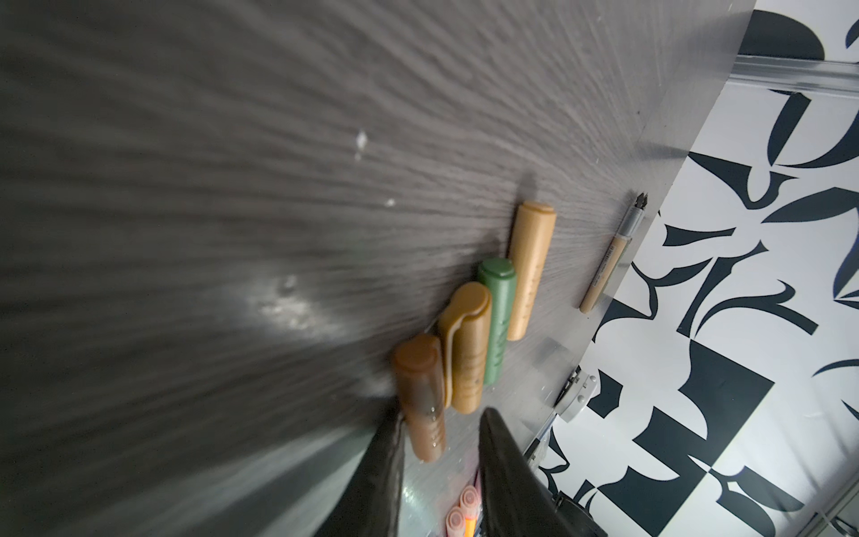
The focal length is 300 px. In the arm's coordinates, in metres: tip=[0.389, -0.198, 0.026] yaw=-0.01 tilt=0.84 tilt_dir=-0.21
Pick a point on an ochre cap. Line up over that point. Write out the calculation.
Ochre cap: at (466, 348)
Going straight down, the gripper lands at: (436, 428)
Offset right in the picture: about 0.013 m
Offset up in the picture: about 0.024 m
Picture right, in the arm's axes = (cos(yaw), sin(yaw)) = (cos(-0.01), sin(-0.01)) = (1.000, -0.010)
Picture up, in the arm's axes = (-sin(yaw), cos(yaw)) = (0.010, 1.000)
Move = offset right * picture right + offset up * picture up = 0.013 * (1.000, -0.010) + 0.024 * (0.010, 1.000) = (0.013, 0.024) m
Goal = tip + move = (0.389, -0.198) + (0.013, 0.024) = (0.402, -0.174) m
Distance to move = sqrt(0.013^2 + 0.024^2) = 0.027 m
Lined up before the move (within 0.02 m)? 0.027 >= 0.02, so no
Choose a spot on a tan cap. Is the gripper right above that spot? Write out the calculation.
Tan cap: at (529, 270)
Going straight down, the gripper lands at: (436, 428)
Offset right in the picture: about 0.047 m
Offset up in the picture: about 0.032 m
Picture right, in the arm's axes = (cos(yaw), sin(yaw)) = (cos(-0.01), sin(-0.01)) = (1.000, -0.010)
Picture up, in the arm's axes = (-sin(yaw), cos(yaw)) = (0.010, 1.000)
Move = offset right * picture right + offset up * picture up = 0.047 * (1.000, -0.010) + 0.032 * (0.010, 1.000) = (0.047, 0.032) m
Goal = tip + move = (0.389, -0.198) + (0.047, 0.032) = (0.436, -0.166) m
Distance to move = sqrt(0.047^2 + 0.032^2) = 0.057 m
Lined up (within 0.02 m)? 0.057 >= 0.02, so no
